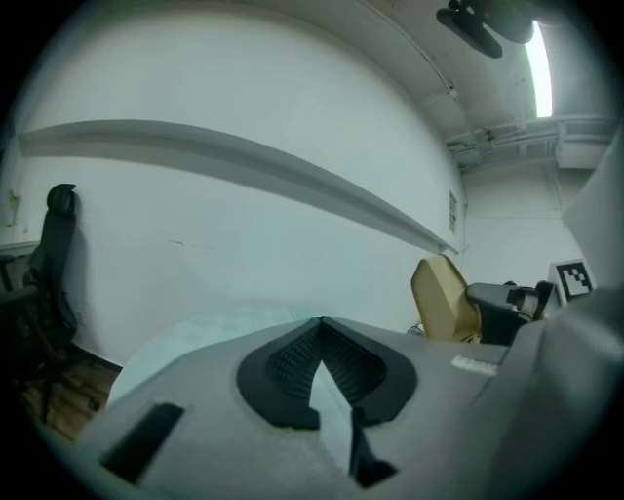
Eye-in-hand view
### What depth would a depth sensor at the camera report for the plain white wall at x=243, y=225, in millimetres? Answer in a sentence.
The range from the camera to the plain white wall at x=243, y=225 is 705 mm.

### What depth would a depth sensor at the camera report for point x=200, y=134, in millimetres? Answer in a sentence.
The range from the camera to point x=200, y=134 is 478 mm.

### What depth would a depth sensor at the camera report for point x=441, y=219, in millimetres? Answer in a sentence.
The range from the camera to point x=441, y=219 is 1377 mm.

### What depth would a depth sensor at the camera report for point x=341, y=166, in millimetres? Answer in a sentence.
The range from the camera to point x=341, y=166 is 747 mm.

### What depth would a depth sensor at the camera report for point x=222, y=126, in millimetres? Answer in a sentence.
The range from the camera to point x=222, y=126 is 472 mm.

### What depth would a depth sensor at the camera report for point x=357, y=281, in millimetres? Answer in a sentence.
The range from the camera to point x=357, y=281 is 1062 mm.

### Estimate how far from the lens point x=230, y=153 is. Give it in millimetres. Answer in a sentence.
Point x=230, y=153 sits 638 mm from the camera.

### Checking: how far is point x=336, y=288 from my camera right now, in millimetres? Answer in a sentence.
Point x=336, y=288 lies at roughly 982 mm from the camera.

